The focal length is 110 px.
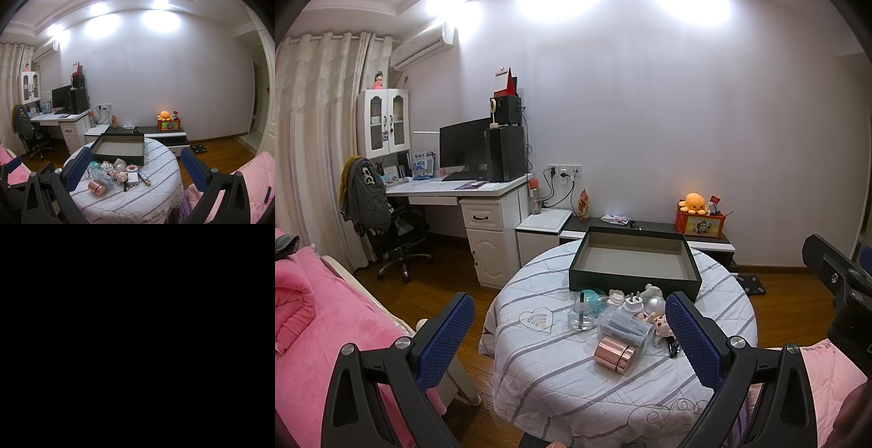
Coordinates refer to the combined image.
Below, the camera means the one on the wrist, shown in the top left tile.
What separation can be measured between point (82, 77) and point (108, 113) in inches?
28.98

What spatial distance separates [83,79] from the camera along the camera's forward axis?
4.855 ft

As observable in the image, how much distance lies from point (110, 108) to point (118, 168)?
1.395 meters

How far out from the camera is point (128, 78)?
5.104 feet

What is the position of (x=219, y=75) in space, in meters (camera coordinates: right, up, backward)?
(1.602, 0.820, -1.410)

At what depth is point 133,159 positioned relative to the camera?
17.40 inches

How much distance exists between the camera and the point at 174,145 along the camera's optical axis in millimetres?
1366

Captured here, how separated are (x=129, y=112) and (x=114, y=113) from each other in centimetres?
26.4

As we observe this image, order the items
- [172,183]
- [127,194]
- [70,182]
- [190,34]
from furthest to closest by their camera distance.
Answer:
[190,34]
[172,183]
[127,194]
[70,182]

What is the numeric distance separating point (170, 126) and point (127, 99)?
77.8cm

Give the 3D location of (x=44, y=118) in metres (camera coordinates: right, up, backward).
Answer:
(-1.561, -0.003, -1.332)

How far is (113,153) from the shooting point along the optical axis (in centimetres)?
54.3

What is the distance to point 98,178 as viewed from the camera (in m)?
0.332

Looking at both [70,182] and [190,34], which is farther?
[190,34]

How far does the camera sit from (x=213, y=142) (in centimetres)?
170.8

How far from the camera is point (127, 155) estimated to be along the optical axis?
530 millimetres

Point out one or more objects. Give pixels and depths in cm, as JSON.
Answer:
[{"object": "round table", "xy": [155, 194], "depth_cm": 28.7}, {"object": "empty dark box", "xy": [120, 146], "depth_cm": 61.2}]
